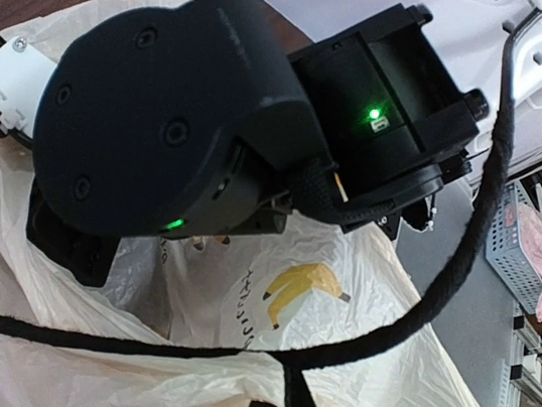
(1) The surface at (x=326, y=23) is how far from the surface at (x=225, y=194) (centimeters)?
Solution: roughly 54.6 cm
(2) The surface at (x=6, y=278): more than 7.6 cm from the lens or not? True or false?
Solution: true
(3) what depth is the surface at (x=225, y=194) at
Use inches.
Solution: roughly 3.2 in
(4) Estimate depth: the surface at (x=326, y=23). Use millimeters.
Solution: roughly 520 mm
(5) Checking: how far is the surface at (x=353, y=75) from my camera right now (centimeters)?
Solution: roughly 12.7 cm
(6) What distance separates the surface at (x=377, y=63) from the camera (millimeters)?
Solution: roughly 122 mm
